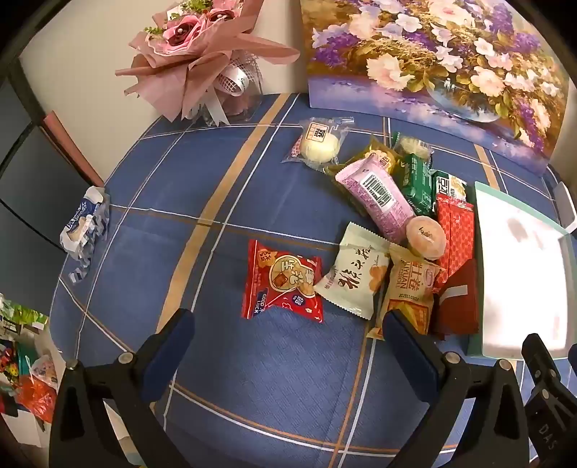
- Wedging a spacer between the red packet at (x=283, y=284) and the round pale cake, should it be placed just right or left of the red packet at (x=283, y=284) in the image?
= right
- Is the pink pack's pixel column index in the image lower than the red packet at (x=283, y=284)'s?
= no
